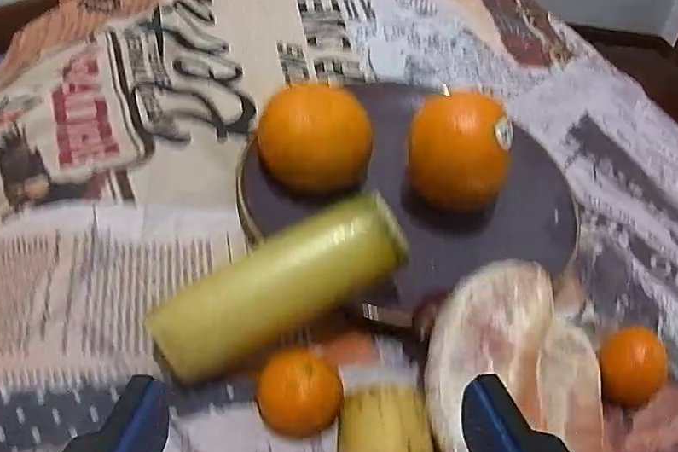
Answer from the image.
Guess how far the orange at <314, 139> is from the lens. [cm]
26.5 centimeters
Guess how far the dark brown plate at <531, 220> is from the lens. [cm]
28.6 centimeters
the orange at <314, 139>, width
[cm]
6.2 centimeters
